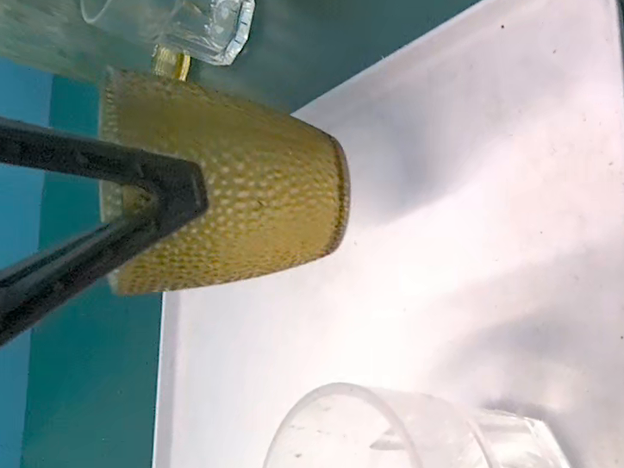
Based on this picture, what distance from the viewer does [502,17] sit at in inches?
10.78

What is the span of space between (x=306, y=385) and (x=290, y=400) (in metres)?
0.017

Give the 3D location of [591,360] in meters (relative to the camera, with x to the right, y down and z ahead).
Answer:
(0.106, 0.044, 0.201)

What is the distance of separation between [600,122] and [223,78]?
352 mm

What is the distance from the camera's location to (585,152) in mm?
222

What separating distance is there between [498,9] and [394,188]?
0.322 ft

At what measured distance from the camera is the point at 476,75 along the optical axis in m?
0.282

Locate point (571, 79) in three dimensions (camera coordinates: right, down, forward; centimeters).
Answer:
(11.0, -6.3, 23.4)

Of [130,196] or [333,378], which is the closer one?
[130,196]

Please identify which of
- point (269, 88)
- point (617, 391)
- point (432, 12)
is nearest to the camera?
point (617, 391)

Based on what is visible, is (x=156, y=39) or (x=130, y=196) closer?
(x=130, y=196)

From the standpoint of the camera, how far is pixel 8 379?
0.802 metres

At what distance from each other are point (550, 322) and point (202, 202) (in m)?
0.135

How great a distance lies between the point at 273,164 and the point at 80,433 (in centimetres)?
49.7

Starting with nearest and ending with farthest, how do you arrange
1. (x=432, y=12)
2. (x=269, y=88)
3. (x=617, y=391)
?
(x=617, y=391) → (x=432, y=12) → (x=269, y=88)

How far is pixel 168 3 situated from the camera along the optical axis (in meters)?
0.460

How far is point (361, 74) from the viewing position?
0.341 meters

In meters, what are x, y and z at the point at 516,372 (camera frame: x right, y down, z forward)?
(0.085, 0.054, 0.229)

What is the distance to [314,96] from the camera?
1.316 feet

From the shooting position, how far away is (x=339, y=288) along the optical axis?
0.340 meters

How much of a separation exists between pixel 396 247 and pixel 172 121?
12.8 cm

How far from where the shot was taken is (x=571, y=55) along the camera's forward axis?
0.776 ft
